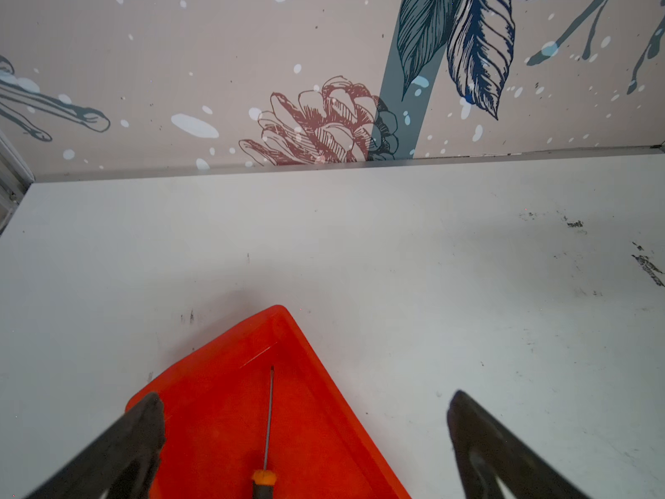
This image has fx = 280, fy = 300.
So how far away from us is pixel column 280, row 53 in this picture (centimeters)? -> approx. 36.0 centimeters
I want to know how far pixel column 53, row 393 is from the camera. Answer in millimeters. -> approx. 229 millimeters
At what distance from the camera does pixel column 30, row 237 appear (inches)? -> approx. 12.1 inches
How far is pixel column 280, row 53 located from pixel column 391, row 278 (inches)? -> approx. 12.0 inches
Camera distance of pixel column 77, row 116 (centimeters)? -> approx. 34.5 centimeters
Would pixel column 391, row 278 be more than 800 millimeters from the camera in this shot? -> nope
